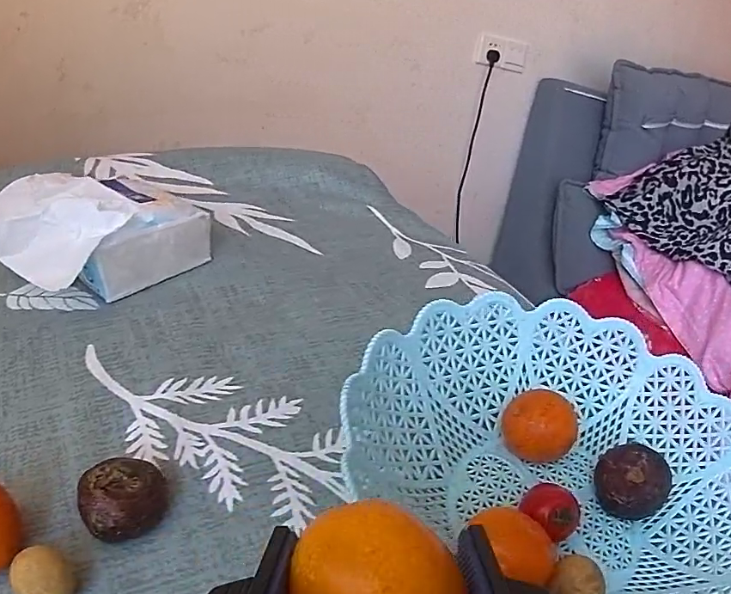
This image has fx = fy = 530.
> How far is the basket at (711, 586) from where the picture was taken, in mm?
around 170 mm
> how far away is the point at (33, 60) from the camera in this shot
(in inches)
around 31.4 in
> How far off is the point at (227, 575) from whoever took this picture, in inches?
around 7.2 in
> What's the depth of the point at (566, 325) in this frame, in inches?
around 11.4 in
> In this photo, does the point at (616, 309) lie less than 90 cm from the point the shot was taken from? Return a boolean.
false
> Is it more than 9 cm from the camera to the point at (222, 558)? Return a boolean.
true
